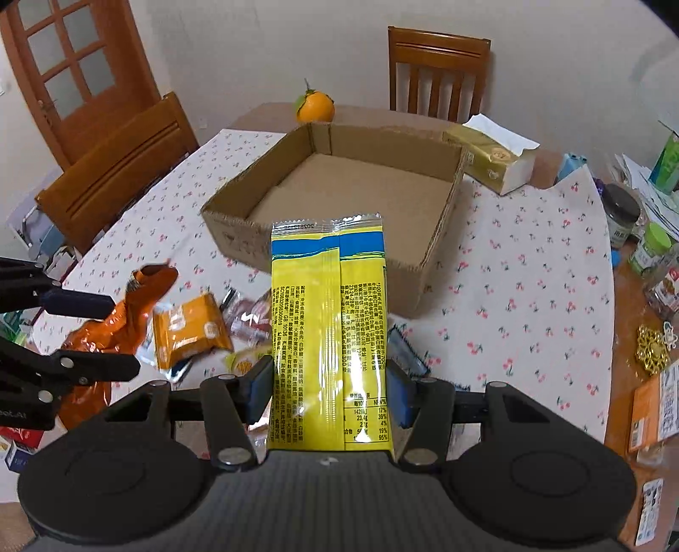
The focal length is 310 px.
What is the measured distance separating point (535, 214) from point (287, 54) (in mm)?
1370

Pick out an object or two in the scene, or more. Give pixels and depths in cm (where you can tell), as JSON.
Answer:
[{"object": "door", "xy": [77, 72]}, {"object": "tissue box", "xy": [492, 159], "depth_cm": 39.1}]

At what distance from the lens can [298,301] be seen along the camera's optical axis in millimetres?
151

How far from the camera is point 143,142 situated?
56.0 cm

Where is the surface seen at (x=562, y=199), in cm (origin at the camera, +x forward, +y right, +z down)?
(38.3, 37.0, -14.5)

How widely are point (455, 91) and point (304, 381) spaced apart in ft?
4.12

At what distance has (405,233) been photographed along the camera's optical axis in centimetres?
37.3

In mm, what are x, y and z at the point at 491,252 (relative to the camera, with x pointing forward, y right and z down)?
(357, 204, -48)

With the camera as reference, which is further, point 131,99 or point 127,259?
point 131,99

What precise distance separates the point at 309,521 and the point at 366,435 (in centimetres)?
8.7

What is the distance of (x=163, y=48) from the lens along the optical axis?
134.3 centimetres

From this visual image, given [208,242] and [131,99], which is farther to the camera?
[131,99]

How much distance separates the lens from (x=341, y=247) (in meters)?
0.16

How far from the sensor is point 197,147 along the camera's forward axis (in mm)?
661

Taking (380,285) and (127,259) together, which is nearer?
(380,285)

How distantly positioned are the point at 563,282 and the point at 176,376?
0.47 m

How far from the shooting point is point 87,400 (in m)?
0.14

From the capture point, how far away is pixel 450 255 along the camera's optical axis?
36.1 cm
